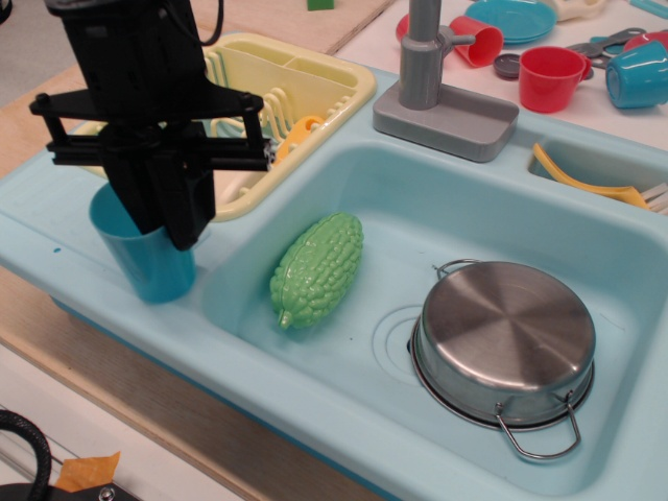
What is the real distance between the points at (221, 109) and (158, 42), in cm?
3.4
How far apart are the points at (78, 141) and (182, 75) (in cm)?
5.7
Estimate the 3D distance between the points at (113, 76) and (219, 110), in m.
0.04
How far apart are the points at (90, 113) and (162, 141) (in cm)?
2.9
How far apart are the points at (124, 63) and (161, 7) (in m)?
0.03
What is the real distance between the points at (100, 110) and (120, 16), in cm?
4.3
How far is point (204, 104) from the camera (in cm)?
24.3
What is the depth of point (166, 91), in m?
0.24
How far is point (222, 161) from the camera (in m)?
0.26
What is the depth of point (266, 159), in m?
0.25
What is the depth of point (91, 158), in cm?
27.3
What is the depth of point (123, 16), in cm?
21.7
